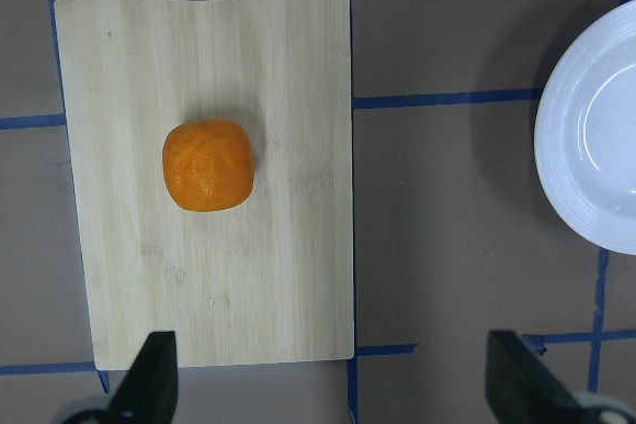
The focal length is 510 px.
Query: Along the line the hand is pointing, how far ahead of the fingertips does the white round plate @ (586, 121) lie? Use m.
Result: approximately 0.290 m
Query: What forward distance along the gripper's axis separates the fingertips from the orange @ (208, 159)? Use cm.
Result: approximately 21.4 cm
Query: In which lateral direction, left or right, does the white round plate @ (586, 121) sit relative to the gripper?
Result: right
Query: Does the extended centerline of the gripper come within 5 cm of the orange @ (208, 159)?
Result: nope
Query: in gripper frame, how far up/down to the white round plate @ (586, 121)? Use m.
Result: up 0.061 m
